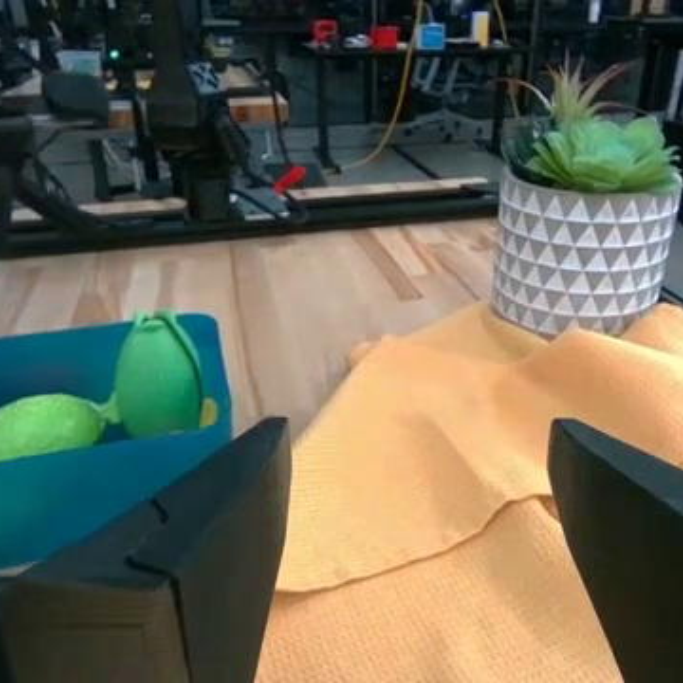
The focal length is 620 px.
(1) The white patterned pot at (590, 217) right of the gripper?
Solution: yes
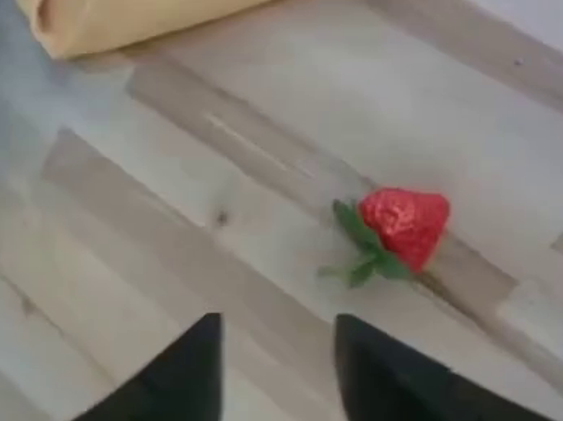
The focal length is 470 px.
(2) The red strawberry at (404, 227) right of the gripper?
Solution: yes
